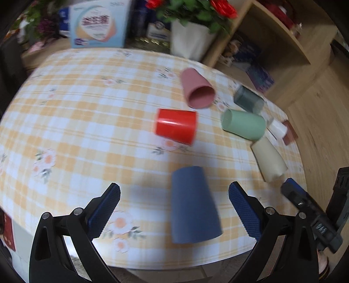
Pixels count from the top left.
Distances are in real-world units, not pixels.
For the log: distance between the spot at pixel [240, 238] and the spot at pixel [221, 99]?
Approximately 0.384 m

For the log: distance between the spot at pixel [213, 77] and the spot at pixel [196, 255]?
Approximately 0.510 m

For the log: distance between the spot at pixel [177, 160] and the spot at pixel [193, 100]?
Approximately 0.169 m

